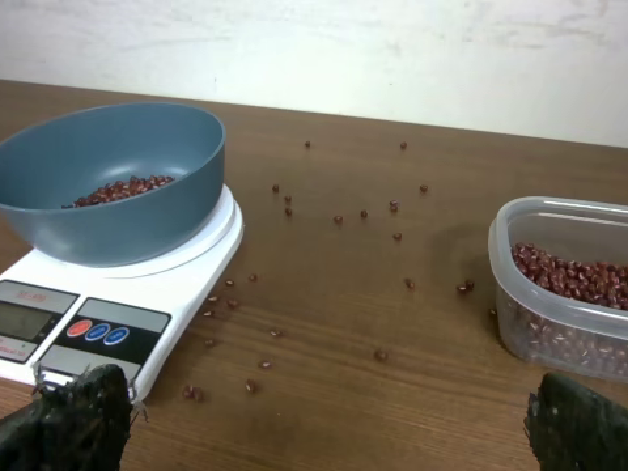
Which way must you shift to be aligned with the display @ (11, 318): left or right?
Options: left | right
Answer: left
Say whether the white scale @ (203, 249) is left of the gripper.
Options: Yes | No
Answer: Yes
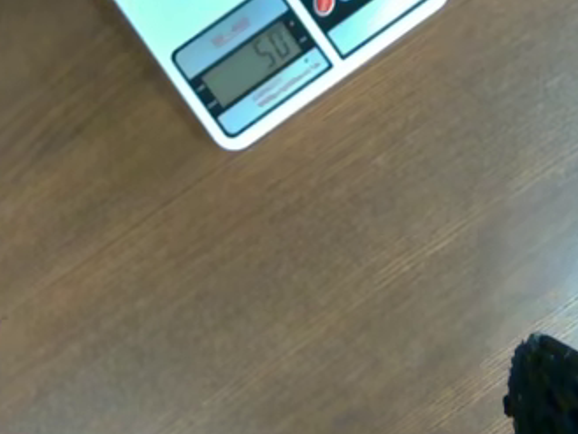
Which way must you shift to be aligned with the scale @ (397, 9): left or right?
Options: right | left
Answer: right
